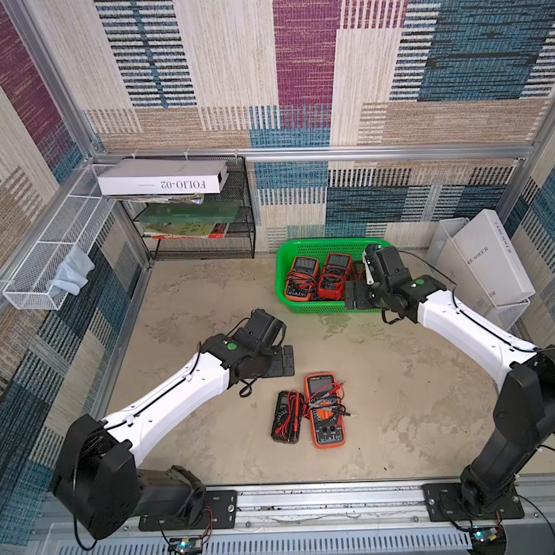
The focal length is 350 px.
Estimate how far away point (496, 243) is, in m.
0.923
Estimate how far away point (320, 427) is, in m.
0.825
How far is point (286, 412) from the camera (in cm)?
85.1
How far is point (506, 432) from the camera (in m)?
0.505
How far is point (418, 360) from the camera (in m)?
0.978
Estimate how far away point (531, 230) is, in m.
1.011
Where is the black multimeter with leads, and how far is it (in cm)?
(290, 405), 85.4 cm
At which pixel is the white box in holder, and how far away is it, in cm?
(484, 248), 95.9 cm
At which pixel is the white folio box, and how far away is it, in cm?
(147, 175), 81.6 cm
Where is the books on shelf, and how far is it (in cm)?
(158, 220), 94.2 cm
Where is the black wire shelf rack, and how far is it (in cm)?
(221, 226), 106.1 cm
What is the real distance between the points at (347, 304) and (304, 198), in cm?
44.1
